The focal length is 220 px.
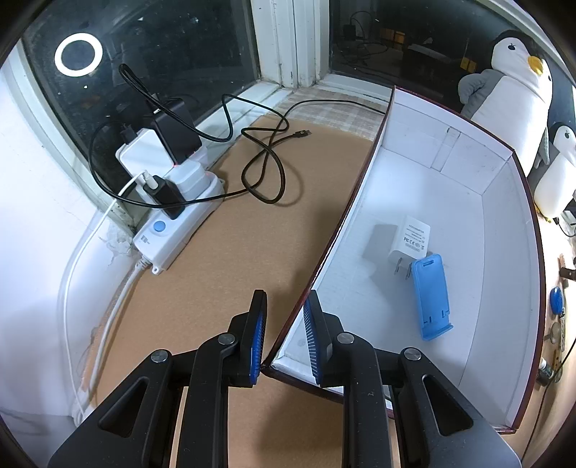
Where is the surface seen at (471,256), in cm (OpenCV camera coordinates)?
(22.3, 2.0, 19.1)

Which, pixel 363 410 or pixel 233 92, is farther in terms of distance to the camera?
pixel 233 92

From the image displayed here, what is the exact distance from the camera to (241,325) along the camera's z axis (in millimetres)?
93

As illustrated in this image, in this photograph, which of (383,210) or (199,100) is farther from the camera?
(199,100)

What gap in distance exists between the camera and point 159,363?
62 millimetres

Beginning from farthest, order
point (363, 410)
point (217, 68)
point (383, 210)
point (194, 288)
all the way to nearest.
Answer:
point (217, 68) → point (383, 210) → point (194, 288) → point (363, 410)

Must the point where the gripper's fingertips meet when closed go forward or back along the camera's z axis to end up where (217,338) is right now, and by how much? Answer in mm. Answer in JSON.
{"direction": "back", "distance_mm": 52}

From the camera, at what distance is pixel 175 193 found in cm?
19.8

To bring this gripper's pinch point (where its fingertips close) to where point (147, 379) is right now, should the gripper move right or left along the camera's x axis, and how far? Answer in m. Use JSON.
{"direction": "left", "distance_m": 0.046}

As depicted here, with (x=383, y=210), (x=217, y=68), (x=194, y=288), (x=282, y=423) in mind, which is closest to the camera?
(x=282, y=423)

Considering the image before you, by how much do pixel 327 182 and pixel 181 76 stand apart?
251mm

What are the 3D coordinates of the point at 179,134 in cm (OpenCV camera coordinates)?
(-10.6, -10.8, 19.0)

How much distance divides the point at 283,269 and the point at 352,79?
0.429 metres

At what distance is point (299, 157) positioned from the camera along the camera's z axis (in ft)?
0.916

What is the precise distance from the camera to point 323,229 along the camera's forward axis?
0.739 feet

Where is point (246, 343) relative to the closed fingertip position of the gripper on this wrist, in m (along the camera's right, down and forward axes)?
(-0.014, 0.005, -0.052)

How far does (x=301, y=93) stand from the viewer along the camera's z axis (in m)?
0.375

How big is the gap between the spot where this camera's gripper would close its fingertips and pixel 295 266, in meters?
0.080

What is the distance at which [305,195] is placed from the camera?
247mm

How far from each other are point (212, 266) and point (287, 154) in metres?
0.175

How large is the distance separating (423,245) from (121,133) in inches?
12.13

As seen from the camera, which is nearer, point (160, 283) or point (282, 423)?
point (282, 423)

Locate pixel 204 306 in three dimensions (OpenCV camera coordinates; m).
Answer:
(-0.075, 0.064, 0.196)

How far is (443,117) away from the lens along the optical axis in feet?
0.605

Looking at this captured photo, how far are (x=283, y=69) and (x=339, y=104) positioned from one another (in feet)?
0.441

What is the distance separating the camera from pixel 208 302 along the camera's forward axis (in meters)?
0.198

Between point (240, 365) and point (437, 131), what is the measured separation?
0.312 meters
